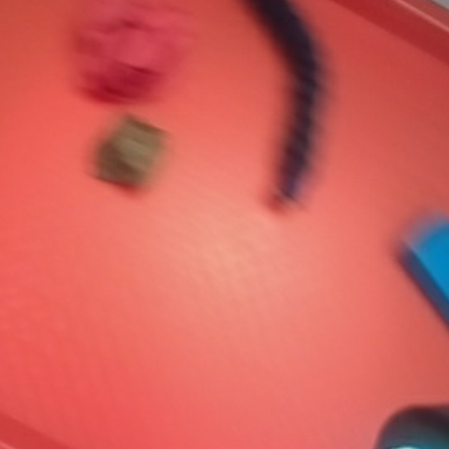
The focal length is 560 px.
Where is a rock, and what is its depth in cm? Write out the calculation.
Location: (129, 151)
Endpoints: (114, 184), (143, 121)
Span in the image = sqrt((143 - 114)^2 + (184 - 121)^2) = 69 px
True span: about 3.2 cm
Depth = focal length * true span / span in the image = 560 * 3.2 / 69 = 26.0 cm
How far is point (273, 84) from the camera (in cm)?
27.4
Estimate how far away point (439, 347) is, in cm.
27.6
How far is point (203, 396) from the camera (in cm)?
25.9
